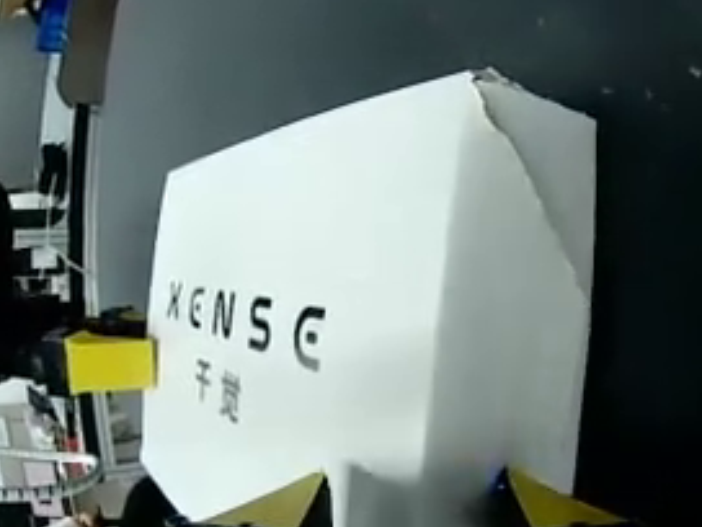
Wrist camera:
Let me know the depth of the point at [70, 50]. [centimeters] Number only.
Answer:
147
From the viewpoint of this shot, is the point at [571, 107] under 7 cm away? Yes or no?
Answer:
no
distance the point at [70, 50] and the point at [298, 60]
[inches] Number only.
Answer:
64
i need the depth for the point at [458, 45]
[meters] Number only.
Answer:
0.15
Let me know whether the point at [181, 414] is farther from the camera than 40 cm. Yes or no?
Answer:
no
